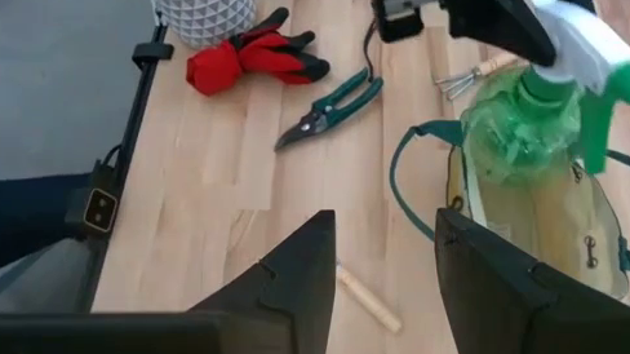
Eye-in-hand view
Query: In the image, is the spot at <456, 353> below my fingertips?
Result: yes
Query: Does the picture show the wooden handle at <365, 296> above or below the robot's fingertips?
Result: below
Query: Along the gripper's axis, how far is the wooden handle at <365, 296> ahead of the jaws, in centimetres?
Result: 26.5 centimetres
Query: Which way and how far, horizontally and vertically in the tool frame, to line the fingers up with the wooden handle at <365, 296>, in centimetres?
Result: right by 0.7 centimetres, down by 24.0 centimetres
